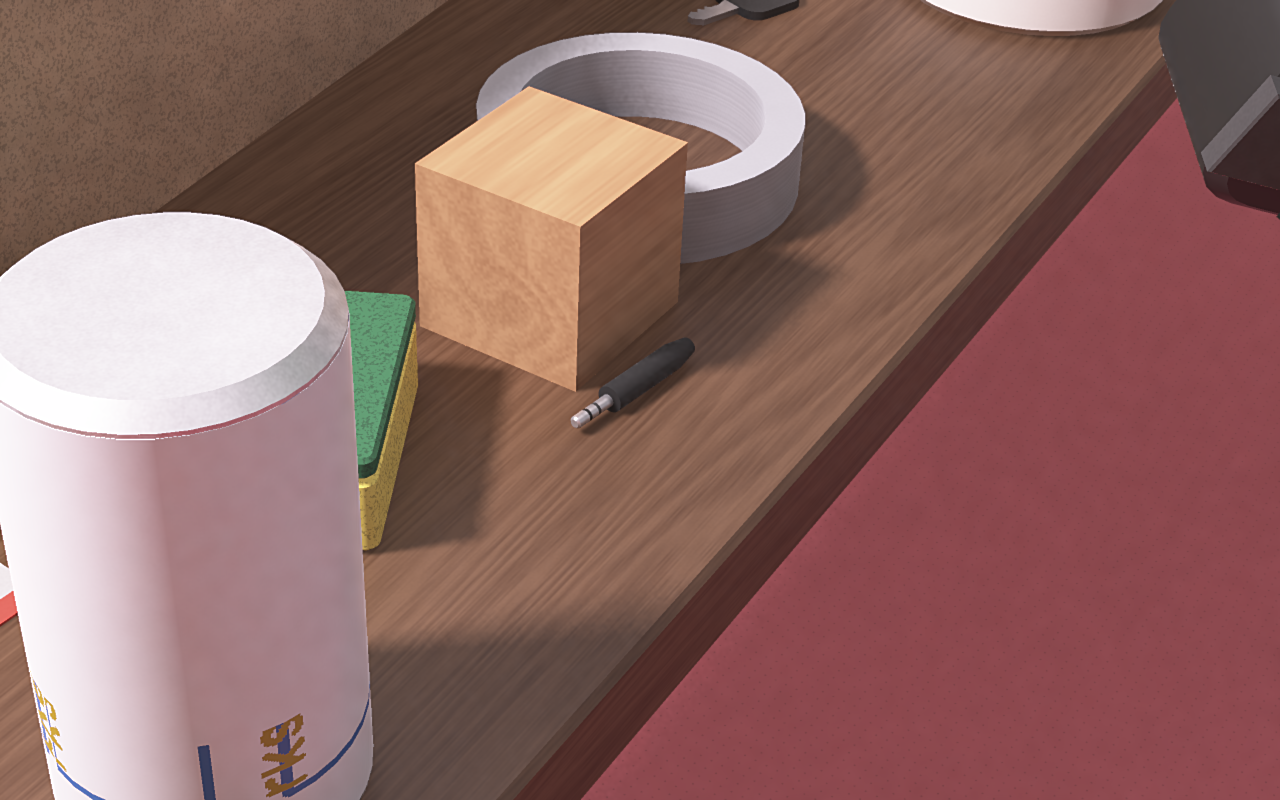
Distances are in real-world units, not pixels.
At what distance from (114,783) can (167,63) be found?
0.873 ft

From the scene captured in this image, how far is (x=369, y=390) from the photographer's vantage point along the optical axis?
49.3 centimetres

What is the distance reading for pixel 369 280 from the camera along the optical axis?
58.2 cm

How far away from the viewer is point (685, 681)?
5.265 ft

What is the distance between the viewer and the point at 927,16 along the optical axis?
73.0 cm

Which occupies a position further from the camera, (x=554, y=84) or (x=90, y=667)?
(x=554, y=84)

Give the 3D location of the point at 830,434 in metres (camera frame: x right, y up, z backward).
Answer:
(0.050, -0.009, -0.536)

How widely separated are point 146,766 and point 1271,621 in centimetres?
144.8

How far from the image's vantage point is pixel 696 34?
2.334 feet

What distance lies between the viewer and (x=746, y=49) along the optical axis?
704 mm

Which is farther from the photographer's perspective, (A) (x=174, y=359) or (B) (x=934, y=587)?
(B) (x=934, y=587)

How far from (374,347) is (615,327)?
0.243ft

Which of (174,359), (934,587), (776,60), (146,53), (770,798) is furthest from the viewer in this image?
(934,587)

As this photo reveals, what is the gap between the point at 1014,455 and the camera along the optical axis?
185.0cm

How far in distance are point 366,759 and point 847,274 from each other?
0.776 feet

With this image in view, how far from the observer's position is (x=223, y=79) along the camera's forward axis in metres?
0.617

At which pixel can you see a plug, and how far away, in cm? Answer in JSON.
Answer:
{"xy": [637, 380], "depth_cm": 53.8}

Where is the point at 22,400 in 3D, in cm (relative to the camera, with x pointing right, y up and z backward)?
(-10.3, 0.0, -33.8)
